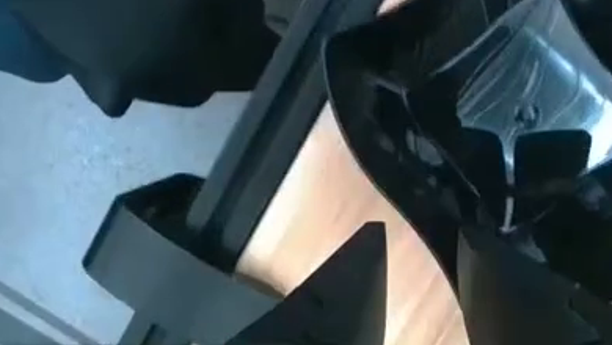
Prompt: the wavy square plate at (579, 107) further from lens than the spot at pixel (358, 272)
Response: Yes.

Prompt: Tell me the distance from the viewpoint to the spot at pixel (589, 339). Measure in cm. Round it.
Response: Around 6 centimeters.

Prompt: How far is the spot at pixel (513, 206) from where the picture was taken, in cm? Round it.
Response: Depth: 13 centimeters.

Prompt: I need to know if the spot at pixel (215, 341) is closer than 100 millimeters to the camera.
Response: No.

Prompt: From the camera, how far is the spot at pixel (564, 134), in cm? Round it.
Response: 13 centimeters, roughly.

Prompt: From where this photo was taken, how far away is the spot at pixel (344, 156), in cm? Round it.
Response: 15 centimeters, roughly.

